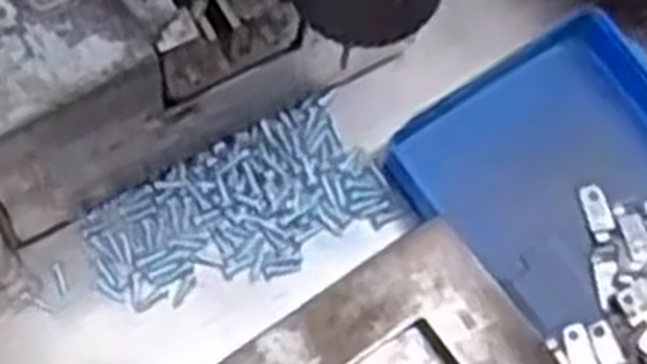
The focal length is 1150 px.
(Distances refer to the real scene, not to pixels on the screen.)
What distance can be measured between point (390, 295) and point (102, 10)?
98 millimetres

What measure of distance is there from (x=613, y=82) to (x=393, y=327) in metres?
0.097

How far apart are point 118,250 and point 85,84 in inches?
3.04

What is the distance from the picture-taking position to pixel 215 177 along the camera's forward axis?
0.311 m

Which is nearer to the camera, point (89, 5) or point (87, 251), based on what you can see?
point (89, 5)

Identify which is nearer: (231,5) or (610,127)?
(231,5)

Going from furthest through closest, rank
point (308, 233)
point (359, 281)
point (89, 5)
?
point (308, 233) > point (359, 281) > point (89, 5)

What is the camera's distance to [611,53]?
324 millimetres

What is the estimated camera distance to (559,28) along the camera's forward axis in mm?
324

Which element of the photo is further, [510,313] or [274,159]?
[274,159]

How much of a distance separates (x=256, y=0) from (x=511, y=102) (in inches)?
3.72

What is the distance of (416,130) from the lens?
1.025 feet

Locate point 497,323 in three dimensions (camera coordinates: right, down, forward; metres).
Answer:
(0.041, 0.034, 0.283)

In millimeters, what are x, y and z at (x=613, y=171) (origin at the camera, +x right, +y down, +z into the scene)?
(77, -3, 321)

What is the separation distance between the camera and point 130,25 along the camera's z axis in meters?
0.241

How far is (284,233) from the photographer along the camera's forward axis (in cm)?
30.9

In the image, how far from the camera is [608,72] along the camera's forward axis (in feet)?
1.067

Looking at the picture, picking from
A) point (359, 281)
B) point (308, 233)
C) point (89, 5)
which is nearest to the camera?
point (89, 5)

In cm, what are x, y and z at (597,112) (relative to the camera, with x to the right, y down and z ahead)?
(7.3, -1.9, 32.4)

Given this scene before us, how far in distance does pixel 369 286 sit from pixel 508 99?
7.2 cm

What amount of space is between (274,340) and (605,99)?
0.117 metres

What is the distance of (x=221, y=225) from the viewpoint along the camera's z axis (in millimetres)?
307

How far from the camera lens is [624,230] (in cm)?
31.7
